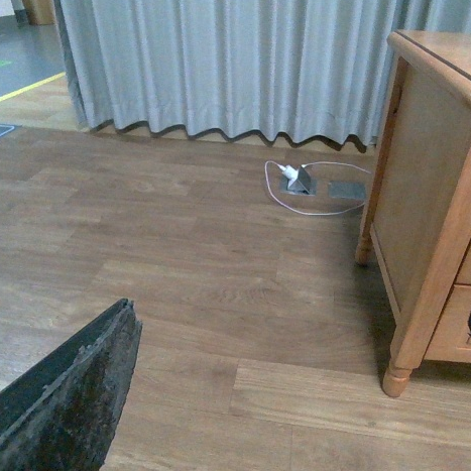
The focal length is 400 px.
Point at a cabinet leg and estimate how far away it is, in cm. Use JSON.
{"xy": [395, 379], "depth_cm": 64.9}
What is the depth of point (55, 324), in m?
0.80
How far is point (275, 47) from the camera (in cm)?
139.7
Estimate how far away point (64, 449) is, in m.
0.07
